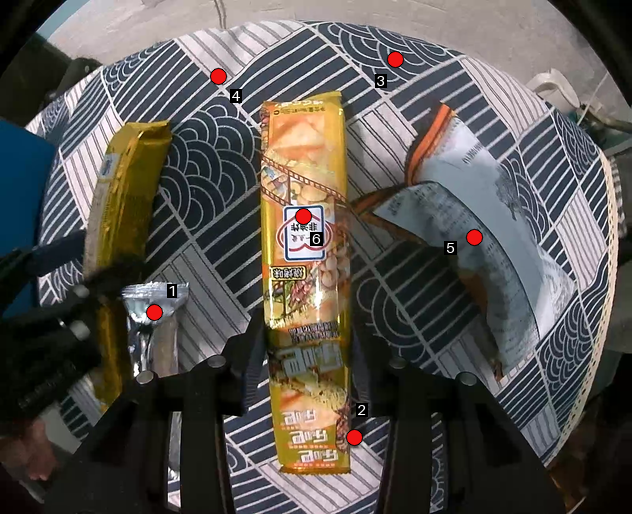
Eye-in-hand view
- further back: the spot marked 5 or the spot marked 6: the spot marked 6
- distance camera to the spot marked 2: 5.0 in
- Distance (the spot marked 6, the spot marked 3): 4.9 in
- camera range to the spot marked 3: 4.4 in
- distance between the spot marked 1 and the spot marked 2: 5.8 in
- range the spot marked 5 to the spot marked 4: 6.8 in
